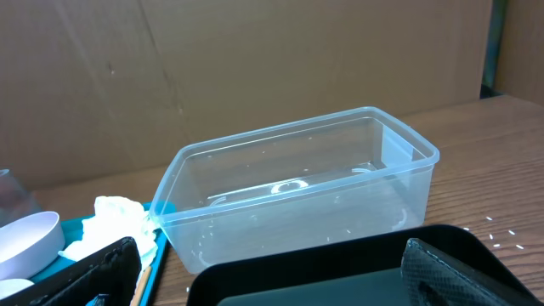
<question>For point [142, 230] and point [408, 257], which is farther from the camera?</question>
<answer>point [142, 230]</answer>
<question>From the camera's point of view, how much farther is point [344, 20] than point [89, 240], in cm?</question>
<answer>about 15.7 centimeters</answer>
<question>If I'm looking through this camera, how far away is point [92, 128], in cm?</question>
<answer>about 60.0 centimeters</answer>
